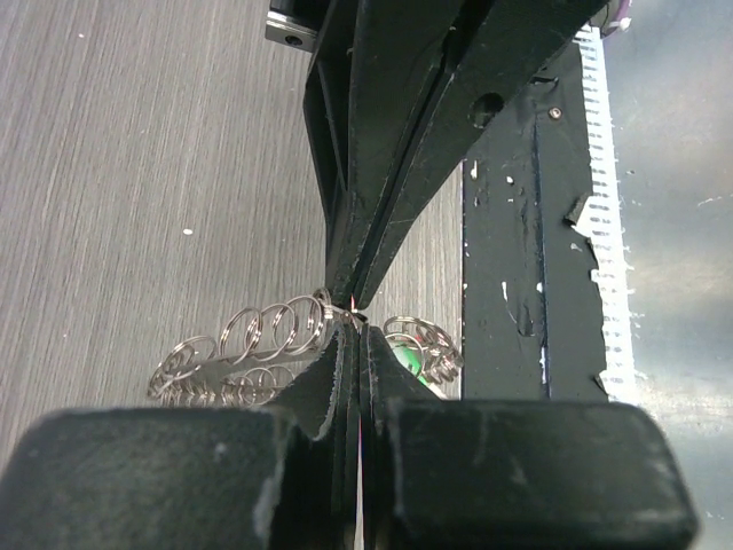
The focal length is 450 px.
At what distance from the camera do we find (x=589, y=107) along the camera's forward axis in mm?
371

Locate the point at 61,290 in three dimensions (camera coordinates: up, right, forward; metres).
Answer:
(-0.008, -0.190, 0.276)

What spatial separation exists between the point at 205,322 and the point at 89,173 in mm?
129

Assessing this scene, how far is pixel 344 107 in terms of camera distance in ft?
0.476

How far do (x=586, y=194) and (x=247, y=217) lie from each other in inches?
10.04

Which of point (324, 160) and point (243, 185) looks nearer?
point (324, 160)

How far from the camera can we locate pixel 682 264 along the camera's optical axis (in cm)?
34.4

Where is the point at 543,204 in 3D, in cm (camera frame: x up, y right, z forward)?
(5.5, 13.3, 33.9)

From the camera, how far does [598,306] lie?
1.064 feet

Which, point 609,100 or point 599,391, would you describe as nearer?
point 599,391

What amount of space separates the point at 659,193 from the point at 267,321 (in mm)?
322

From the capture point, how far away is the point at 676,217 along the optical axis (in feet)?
1.162

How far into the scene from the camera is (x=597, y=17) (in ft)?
1.325

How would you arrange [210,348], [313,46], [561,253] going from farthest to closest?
[561,253], [210,348], [313,46]

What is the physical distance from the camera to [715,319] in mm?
336

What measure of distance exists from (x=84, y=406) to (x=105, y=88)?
0.712 ft

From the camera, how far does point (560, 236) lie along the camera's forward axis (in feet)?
1.096
